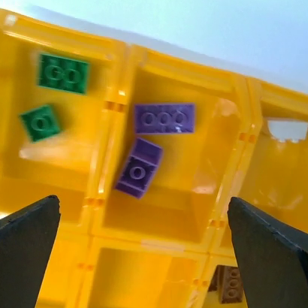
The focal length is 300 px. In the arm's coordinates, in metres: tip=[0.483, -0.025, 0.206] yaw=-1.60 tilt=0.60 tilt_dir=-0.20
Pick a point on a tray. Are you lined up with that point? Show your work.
Tray: pixel (126, 59)
Going straight down, the gripper lands at: (130, 138)
Error right in the picture: about -0.004 m
Error up in the picture: about 0.078 m
Picture right, in the arm's axes = (cos(yaw), sin(yaw)) = (cos(-1.60), sin(-1.60)) = (-0.029, -1.000)
Picture up, in the arm's axes = (-sin(yaw), cos(yaw)) = (1.000, -0.029)
Move = error right * picture right + error up * picture up = -0.004 * (-0.029, -1.000) + 0.078 * (1.000, -0.029) = (0.078, 0.002) m
Target = tip + move = (0.483, -0.025) + (0.078, 0.002) = (0.561, -0.023) m
Distance to move = sqrt(0.078^2 + 0.002^2) = 0.078 m
Lined up (within 0.02 m)? 0.078 >= 0.02, so no
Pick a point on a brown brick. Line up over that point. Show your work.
Brown brick: pixel (230, 282)
Going straight down, the gripper lands at: (130, 138)
Error right in the picture: about 0.127 m
Error up in the picture: about -0.197 m
Picture right, in the arm's axes = (cos(yaw), sin(yaw)) = (cos(-1.60), sin(-1.60)) = (-0.029, -1.000)
Picture up, in the arm's axes = (-sin(yaw), cos(yaw)) = (1.000, -0.029)
Move = error right * picture right + error up * picture up = 0.127 * (-0.029, -1.000) + (-0.197) * (1.000, -0.029) = (-0.201, -0.121) m
Target = tip + move = (0.483, -0.025) + (-0.201, -0.121) = (0.282, -0.146) m
Distance to move = sqrt((-0.201)^2 + (-0.121)^2) = 0.235 m
Lined up before the move (within 0.02 m)? 0.235 >= 0.02, so no
